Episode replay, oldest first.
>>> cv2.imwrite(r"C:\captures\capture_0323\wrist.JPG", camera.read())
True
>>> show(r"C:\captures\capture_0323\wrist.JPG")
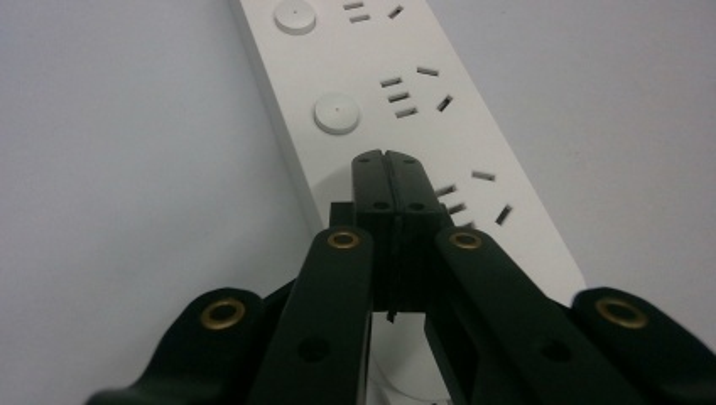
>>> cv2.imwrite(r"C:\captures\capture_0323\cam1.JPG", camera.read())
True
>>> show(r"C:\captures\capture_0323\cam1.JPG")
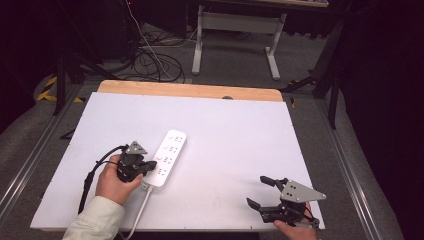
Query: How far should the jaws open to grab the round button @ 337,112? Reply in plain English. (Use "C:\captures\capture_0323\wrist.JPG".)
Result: To fit around the round button @ 337,112, the fingers should spread 1.5 cm.
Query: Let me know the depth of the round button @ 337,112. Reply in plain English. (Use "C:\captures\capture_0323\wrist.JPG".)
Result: The round button @ 337,112 appears at a camera distance of 11.6 cm.
